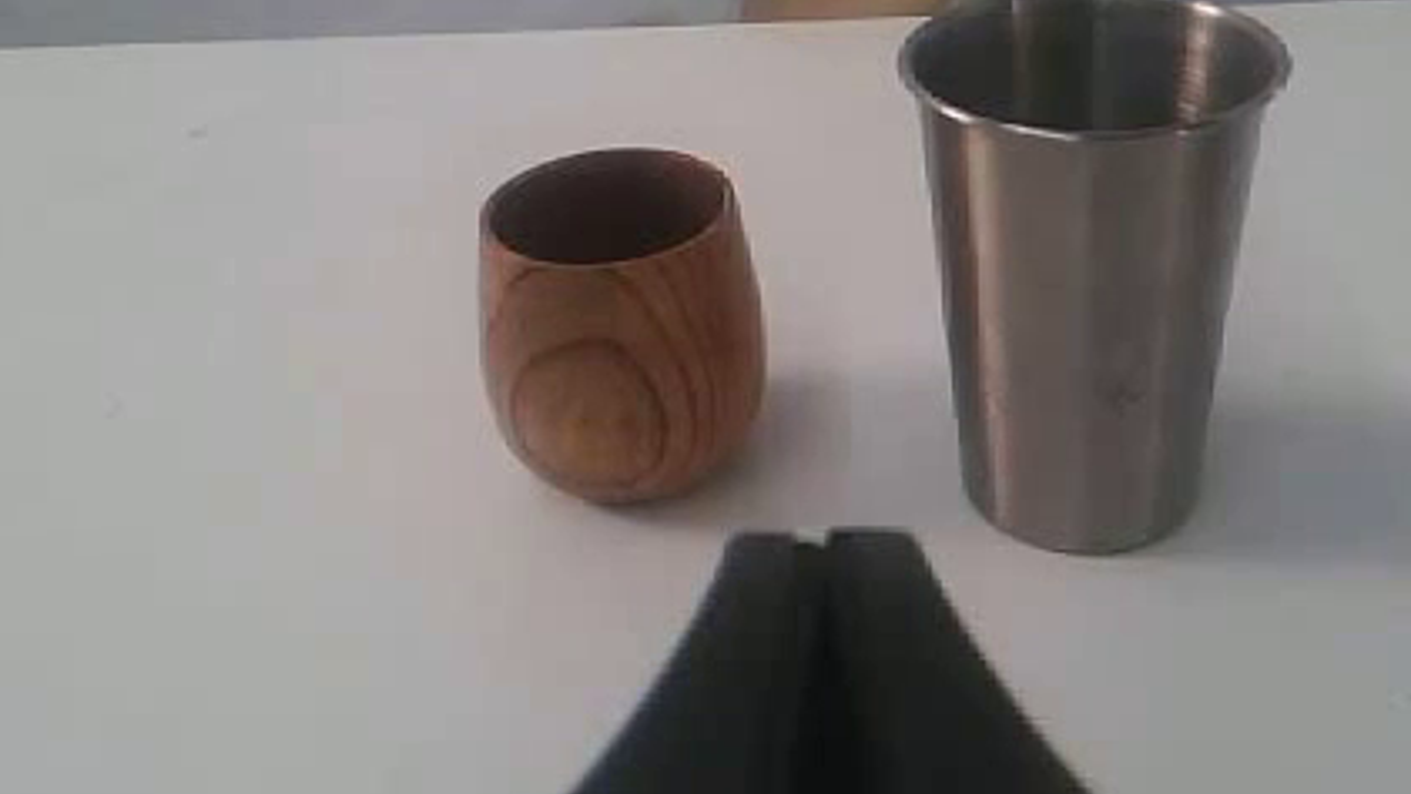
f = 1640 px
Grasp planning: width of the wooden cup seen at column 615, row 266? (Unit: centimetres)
6.9 cm
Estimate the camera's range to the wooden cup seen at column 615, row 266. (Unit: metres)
0.392 m
